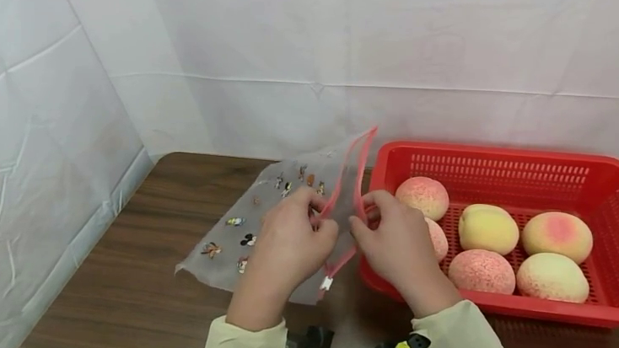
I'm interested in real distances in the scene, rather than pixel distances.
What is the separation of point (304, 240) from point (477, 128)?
1.297ft

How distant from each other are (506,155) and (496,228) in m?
0.127

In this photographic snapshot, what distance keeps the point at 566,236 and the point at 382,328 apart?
267mm

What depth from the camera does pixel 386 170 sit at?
0.595m

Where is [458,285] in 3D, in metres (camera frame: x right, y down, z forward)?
(0.180, 0.149, 0.504)

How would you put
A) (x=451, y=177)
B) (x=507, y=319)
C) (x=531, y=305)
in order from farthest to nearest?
(x=451, y=177), (x=507, y=319), (x=531, y=305)

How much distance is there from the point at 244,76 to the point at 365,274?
36.6 centimetres

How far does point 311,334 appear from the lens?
41.2cm

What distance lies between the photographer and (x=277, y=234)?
0.396 m

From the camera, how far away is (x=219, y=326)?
37.4 centimetres

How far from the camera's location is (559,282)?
47.8 cm

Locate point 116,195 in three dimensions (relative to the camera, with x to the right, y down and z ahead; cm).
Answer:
(-30.9, 3.9, 70.7)

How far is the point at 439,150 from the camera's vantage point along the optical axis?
613 mm

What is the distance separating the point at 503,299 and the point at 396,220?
0.158 meters

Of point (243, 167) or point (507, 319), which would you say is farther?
point (243, 167)

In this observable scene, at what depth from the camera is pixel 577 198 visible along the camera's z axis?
608mm

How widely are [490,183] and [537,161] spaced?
0.240 ft

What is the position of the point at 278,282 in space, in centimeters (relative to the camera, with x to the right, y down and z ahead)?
(-2.6, 10.5, 37.4)

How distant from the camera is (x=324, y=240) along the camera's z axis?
40.9 centimetres

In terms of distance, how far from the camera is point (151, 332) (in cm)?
54.5

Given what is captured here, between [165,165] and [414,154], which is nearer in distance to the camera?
[414,154]

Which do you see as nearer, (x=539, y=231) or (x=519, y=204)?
(x=539, y=231)

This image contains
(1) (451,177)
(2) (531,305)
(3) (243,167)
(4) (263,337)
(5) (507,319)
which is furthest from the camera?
(3) (243,167)
